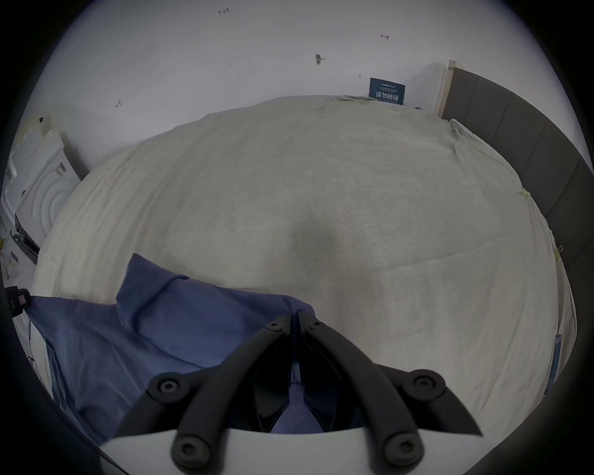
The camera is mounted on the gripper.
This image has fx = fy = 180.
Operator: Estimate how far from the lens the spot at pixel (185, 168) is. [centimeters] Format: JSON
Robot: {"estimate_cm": 26.7}
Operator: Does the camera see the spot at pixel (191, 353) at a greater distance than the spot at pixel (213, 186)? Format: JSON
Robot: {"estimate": false}
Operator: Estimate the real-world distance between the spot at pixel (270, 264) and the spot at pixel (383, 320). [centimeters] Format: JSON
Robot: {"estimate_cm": 10.8}
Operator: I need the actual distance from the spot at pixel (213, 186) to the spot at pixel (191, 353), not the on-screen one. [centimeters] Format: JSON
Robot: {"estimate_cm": 20.5}
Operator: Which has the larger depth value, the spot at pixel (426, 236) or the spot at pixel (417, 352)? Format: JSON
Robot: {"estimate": "spot at pixel (426, 236)"}
